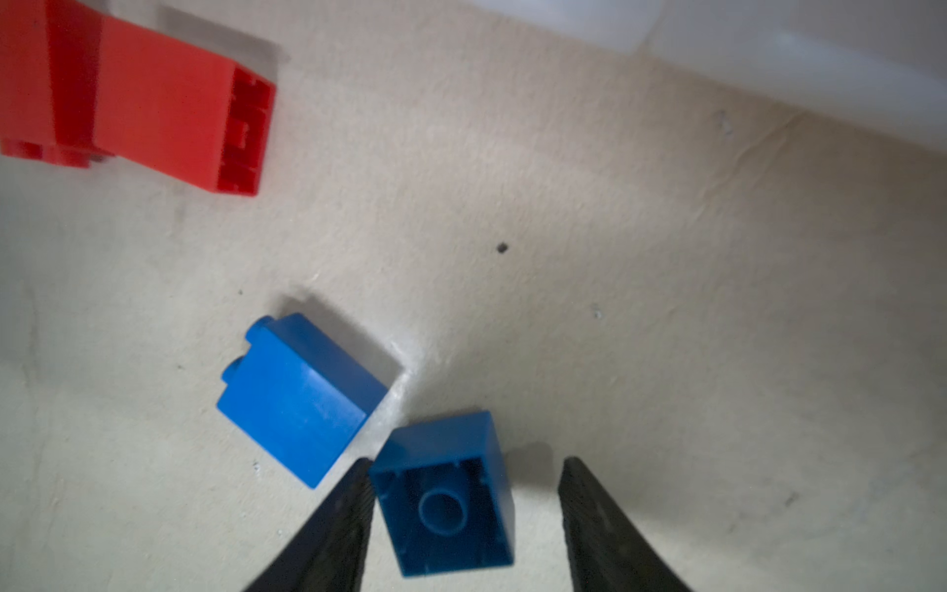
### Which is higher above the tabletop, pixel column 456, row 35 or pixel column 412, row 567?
pixel column 412, row 567

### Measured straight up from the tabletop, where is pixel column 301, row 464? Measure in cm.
1.5

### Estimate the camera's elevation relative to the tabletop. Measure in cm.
9.7

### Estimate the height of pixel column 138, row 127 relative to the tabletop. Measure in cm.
1.5

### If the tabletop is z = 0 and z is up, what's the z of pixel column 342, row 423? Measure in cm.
1.5

